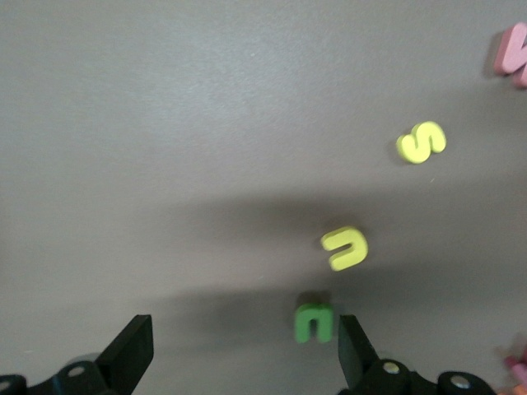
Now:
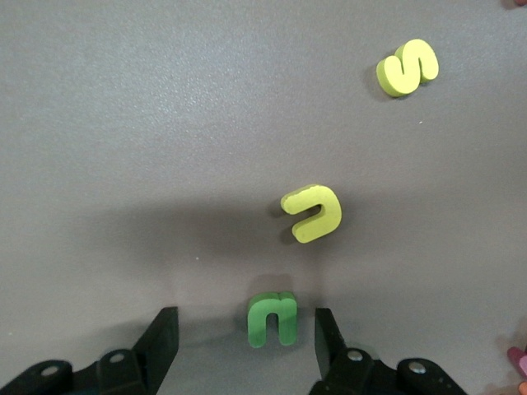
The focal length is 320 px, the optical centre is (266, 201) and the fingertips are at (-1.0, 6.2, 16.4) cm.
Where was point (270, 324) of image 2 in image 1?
[312, 327]
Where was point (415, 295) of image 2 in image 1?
[426, 311]
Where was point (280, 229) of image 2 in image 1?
[321, 258]
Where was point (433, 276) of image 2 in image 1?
[441, 298]
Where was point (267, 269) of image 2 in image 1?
[311, 286]
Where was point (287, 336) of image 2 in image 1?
[325, 336]
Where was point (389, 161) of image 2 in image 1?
[406, 213]
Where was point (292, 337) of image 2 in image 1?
[328, 337]
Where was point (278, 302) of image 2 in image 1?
[319, 311]
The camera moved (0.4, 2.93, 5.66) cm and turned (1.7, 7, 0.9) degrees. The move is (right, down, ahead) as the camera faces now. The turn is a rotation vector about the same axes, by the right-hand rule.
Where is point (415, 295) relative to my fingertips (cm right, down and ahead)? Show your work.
Match in image 1: (426, 311)
Lens distortion: small
Without the rotation = (426, 311) rotated by (-1.7, -7, -0.9) degrees = (383, 314)
Parallax in x = 383 - 415 = -32 px
Pixels from centre = 383 - 266 = 117 px
Depth = (focal length × move right - pixels from centre × move ahead) / parallax = (320 × 0.4 - 117 × 5.66) / (-32) = (128 - 662.22) / (-32) = -534.22 / (-32) = 16.7 cm
Right of the camera ≈ 7.9 cm
Down from the camera ≈ 5.0 cm
Offset = (right, down, depth) - fingertips = (7.9, 5.0, 16.7) - (-1.0, 6.2, 16.4) = (8.9, -1.2, 0.3) cm
Between the fingers? no
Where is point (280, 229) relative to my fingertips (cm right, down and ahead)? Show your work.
Match in image 1: (321, 258)
Lens distortion: small
Without the rotation = (321, 258) rotated by (-1.7, -7, -0.9) degrees = (283, 266)
Parallax in y = 266 - 229 = 37 px
Pixels from centre = 266 - 201 = 65 px
Depth = (focal length × move down - pixels from centre × move ahead) / parallax = (320 × 2.93 - 65 × 5.66) / 37 = (937.6 - 367.9) / 37 = 569.7 / 37 = 15.4 cm
Right of the camera = (x - centre x) × depth / focal length = (280 - 266) × 15.4 / 320 = 0.7 cm
Down from the camera = (y - centre y) × depth / focal length = (229 - 201) × 15.4 / 320 = 1.3 cm
Offset = (right, down, depth) - fingertips = (0.7, 1.3, 15.4) - (-1.0, 6.2, 16.4) = (1.7, -4.9, -1.0) cm
Between the fingers? no
